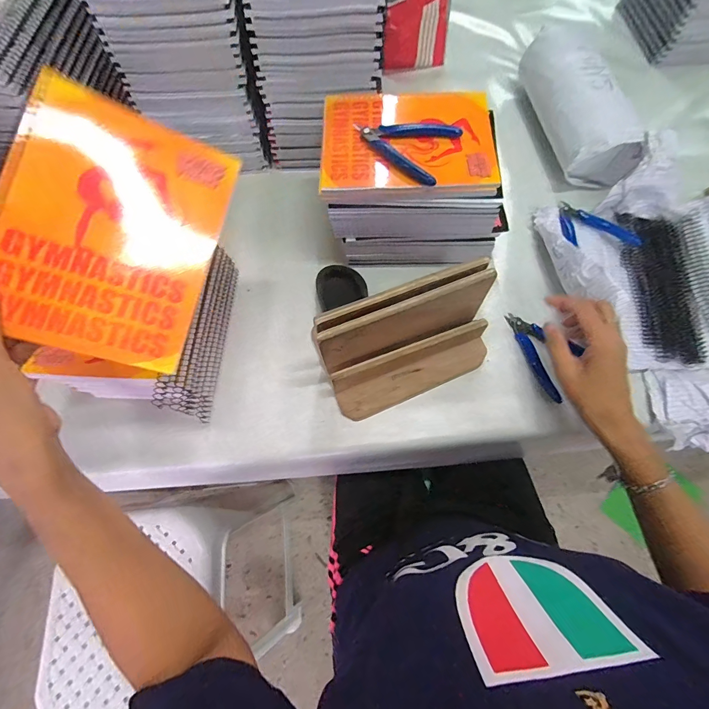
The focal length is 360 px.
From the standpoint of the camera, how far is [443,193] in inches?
15.99

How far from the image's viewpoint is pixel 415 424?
0.44m

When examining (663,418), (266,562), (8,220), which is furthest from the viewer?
(266,562)

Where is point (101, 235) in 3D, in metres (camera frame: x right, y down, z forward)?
(-0.203, -0.095, 0.289)

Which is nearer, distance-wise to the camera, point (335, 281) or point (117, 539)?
point (117, 539)

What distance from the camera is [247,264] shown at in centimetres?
51.4

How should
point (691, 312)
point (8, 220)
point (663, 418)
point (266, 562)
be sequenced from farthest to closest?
point (266, 562) → point (691, 312) → point (663, 418) → point (8, 220)

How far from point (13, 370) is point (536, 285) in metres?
0.56

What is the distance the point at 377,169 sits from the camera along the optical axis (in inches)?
15.92

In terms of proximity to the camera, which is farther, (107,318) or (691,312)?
(691,312)

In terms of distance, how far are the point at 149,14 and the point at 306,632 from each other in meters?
1.29

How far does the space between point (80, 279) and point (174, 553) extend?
51.4cm

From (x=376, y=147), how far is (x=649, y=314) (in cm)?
40.7

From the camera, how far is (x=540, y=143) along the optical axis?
1.862 feet

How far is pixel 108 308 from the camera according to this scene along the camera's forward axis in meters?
0.28

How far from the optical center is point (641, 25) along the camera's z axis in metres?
0.64

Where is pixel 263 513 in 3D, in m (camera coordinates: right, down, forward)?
(-0.274, 0.478, 1.080)

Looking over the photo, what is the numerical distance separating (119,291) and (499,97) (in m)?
0.69

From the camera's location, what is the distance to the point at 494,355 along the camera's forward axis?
45.9 cm

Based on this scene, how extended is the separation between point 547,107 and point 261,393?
58.4 centimetres

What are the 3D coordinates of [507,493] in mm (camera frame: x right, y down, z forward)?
(230, 209, 540)

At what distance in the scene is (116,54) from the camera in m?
0.41

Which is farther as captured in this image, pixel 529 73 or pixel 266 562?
pixel 266 562
